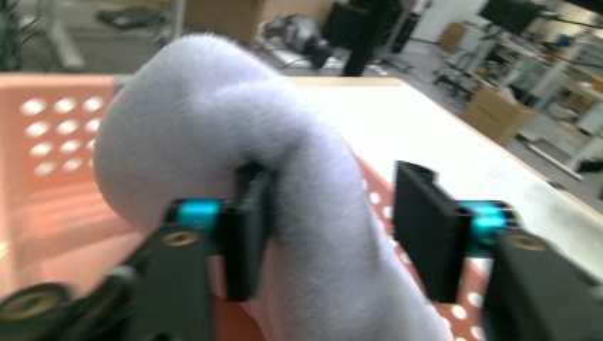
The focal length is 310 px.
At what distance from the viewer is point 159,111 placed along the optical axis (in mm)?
89

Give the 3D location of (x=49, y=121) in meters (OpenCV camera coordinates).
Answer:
(-0.156, -0.030, 0.190)

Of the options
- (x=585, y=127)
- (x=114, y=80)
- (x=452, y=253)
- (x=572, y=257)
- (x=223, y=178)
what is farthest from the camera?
(x=585, y=127)

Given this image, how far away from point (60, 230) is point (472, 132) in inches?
29.69

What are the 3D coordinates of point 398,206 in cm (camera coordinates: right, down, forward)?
(3.2, 1.2, 10.1)

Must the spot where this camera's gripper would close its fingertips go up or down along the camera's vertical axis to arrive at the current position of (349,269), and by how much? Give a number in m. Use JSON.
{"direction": "down", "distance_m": 0.021}

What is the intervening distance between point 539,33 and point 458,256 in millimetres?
4665

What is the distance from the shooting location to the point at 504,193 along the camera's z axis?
19.56 inches

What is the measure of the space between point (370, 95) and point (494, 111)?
2.611 meters

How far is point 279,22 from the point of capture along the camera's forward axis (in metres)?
2.524

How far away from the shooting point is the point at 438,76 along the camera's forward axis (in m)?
3.868

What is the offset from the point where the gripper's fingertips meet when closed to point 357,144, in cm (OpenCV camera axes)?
(7.2, -4.3, 33.3)

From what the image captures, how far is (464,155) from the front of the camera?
56.4cm

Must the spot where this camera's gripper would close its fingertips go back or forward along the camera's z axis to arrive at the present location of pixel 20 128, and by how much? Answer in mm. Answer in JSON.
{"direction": "forward", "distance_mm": 70}

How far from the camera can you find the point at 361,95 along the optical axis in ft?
2.011

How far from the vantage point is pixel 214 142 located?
0.087 meters

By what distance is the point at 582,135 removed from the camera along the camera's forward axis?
12.027 ft

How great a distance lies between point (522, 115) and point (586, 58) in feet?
4.128

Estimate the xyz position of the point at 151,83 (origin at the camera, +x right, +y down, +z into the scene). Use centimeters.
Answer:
(-4.3, -2.5, 8.9)

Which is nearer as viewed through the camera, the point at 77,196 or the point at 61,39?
the point at 77,196

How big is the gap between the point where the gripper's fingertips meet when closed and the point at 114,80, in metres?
0.176

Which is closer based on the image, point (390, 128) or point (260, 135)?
point (260, 135)

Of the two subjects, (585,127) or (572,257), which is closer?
(572,257)

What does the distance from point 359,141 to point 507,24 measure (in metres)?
3.467

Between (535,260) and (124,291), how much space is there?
0.079 m

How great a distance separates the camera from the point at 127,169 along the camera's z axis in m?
0.099

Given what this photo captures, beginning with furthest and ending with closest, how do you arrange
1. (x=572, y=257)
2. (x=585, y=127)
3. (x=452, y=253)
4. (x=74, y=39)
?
(x=585, y=127) > (x=74, y=39) > (x=572, y=257) > (x=452, y=253)
